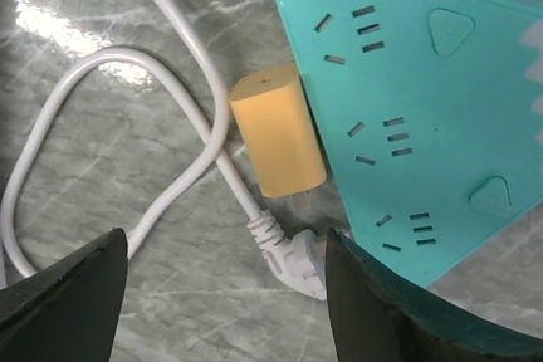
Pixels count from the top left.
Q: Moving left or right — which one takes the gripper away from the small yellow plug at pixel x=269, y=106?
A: left
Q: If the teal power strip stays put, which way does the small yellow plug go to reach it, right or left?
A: right
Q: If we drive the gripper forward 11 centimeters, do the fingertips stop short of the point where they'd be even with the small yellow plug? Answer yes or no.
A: No
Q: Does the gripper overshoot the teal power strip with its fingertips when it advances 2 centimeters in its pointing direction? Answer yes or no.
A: No
